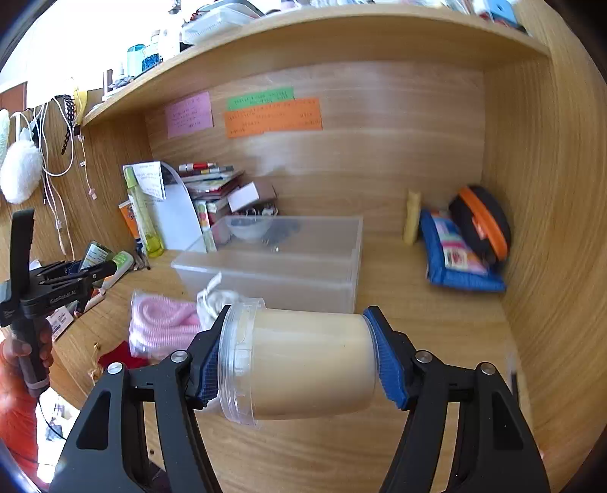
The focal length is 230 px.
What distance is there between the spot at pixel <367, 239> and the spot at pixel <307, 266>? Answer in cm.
Approximately 14.1 cm

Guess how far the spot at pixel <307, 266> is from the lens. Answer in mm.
Approximately 400 mm

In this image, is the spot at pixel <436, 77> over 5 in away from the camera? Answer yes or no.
Yes

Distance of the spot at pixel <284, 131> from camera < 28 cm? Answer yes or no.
No

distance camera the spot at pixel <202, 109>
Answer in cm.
Approximately 42.5 cm

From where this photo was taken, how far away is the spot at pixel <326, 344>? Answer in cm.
Approximately 9.1 cm

